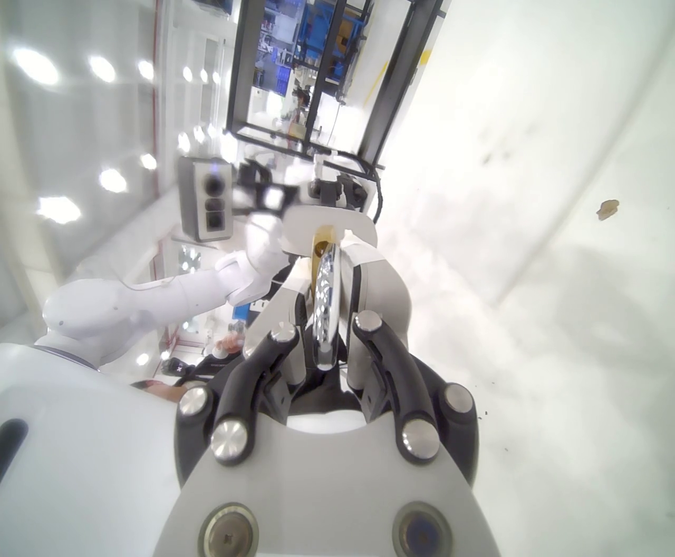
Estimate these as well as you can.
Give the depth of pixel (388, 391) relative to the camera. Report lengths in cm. Depth: 7.1 cm.
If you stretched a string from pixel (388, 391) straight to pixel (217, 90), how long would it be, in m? I'd say 6.594 m.
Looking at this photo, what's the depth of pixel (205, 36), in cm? Somewhere near 441.9 cm.
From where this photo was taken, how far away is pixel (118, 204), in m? Its depth is about 4.104 m.
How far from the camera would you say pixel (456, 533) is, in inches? Pixel (456, 533) sits about 1.7 in away.
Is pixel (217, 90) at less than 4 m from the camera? no
